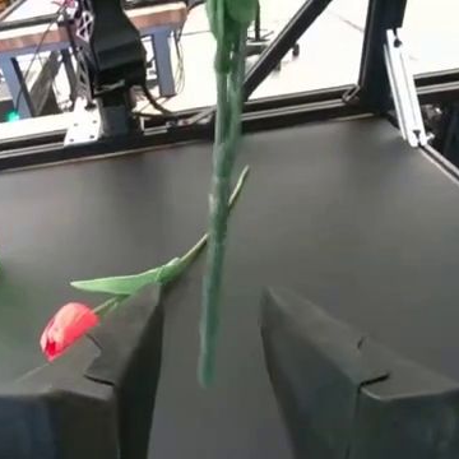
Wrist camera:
If someone wants the gripper to touch the red tulip at (75, 318), which way, left or right, should they move it in the camera's view?
left

Which edge of the photo, right or left, is the red tulip at (75, 318) nearer to?
left

